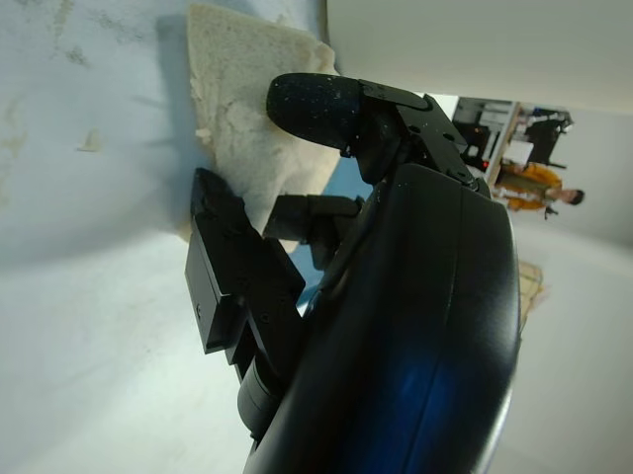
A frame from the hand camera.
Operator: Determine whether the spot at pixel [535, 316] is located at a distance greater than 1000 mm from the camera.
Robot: Yes
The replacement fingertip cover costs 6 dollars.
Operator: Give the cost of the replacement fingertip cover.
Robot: The replacement fingertip cover costs 6 dollars.
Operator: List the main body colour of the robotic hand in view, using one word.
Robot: Black
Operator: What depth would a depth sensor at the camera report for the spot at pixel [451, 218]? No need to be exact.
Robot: ~62 mm
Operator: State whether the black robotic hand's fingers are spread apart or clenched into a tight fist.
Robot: The fingers are spread apart.
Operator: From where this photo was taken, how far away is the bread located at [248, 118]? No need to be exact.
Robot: ~123 mm
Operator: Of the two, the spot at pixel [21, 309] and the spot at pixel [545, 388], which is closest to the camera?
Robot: The spot at pixel [21, 309]
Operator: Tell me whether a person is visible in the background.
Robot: Yes, there is a person in the background.
